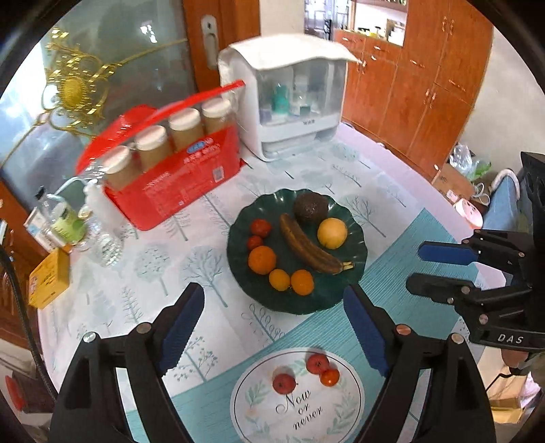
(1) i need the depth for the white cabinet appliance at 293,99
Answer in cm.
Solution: 39.7
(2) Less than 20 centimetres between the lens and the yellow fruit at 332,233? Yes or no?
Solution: no
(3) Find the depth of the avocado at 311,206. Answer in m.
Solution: 0.355
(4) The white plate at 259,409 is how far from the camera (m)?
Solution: 0.225
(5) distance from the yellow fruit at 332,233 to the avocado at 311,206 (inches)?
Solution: 2.4
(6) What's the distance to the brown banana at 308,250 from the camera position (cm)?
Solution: 32.4
